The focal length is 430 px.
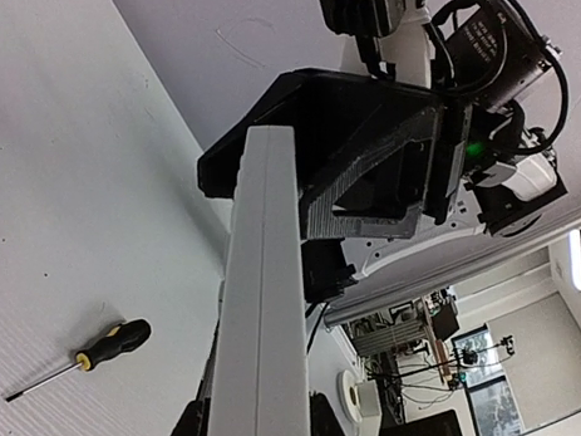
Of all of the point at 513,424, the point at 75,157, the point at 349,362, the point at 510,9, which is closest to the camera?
the point at 510,9

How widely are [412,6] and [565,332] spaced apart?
6032 millimetres

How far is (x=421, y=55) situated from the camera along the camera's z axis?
0.19 metres

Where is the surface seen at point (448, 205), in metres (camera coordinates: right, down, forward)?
(0.079, -0.006, 0.204)

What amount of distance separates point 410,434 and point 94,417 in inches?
66.95

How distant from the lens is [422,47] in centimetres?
19.1

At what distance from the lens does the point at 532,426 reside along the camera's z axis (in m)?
4.06

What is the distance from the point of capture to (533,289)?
5373mm

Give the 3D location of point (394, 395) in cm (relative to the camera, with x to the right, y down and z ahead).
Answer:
(86.0, 143.1, 321.7)

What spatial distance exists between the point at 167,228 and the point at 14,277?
239mm

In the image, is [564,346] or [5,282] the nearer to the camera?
[5,282]

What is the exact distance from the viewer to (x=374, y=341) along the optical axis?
323.5cm

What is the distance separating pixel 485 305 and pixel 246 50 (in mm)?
5887

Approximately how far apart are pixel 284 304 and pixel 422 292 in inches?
31.48

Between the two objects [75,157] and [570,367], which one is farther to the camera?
[570,367]

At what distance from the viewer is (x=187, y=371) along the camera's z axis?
426mm

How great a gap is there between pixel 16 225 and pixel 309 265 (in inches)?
15.28

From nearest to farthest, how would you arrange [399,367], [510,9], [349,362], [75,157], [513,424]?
[510,9]
[75,157]
[349,362]
[399,367]
[513,424]

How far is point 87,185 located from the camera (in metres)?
0.39

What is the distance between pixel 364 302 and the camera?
0.88 metres

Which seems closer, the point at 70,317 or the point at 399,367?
the point at 70,317

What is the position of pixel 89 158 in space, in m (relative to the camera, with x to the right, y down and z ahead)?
(-0.204, -0.059, 0.401)

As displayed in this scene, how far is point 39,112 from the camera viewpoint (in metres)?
0.35
